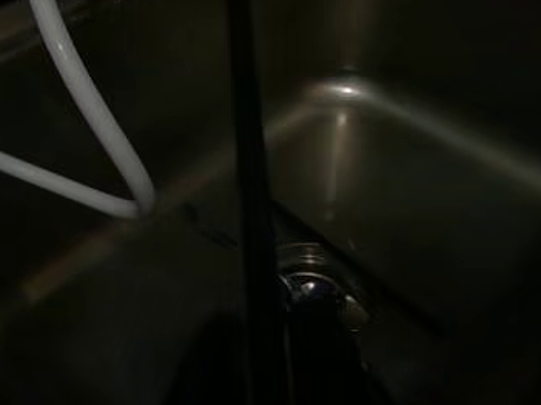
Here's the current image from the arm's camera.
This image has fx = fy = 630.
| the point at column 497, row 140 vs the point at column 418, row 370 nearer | point at column 418, row 370 |
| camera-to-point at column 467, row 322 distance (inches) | 18 |
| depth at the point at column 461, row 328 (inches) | 18 |
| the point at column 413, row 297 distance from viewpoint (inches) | 19 |
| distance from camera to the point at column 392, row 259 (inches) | 19 |
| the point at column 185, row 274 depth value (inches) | 19 |
